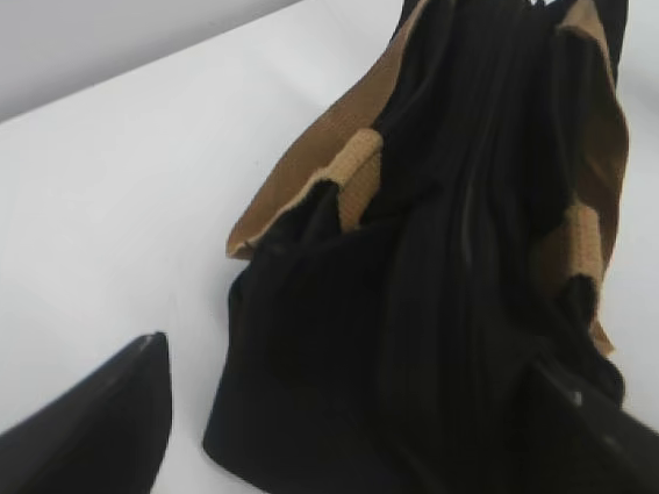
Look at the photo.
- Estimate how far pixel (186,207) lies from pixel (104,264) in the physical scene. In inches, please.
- 2.4 in
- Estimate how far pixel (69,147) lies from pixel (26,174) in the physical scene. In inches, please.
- 1.3 in
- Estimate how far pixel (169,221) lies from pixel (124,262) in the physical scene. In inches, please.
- 1.5 in
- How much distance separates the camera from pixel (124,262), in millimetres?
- 335 mm
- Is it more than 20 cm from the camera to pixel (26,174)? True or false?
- True
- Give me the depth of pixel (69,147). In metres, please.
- 0.372 m
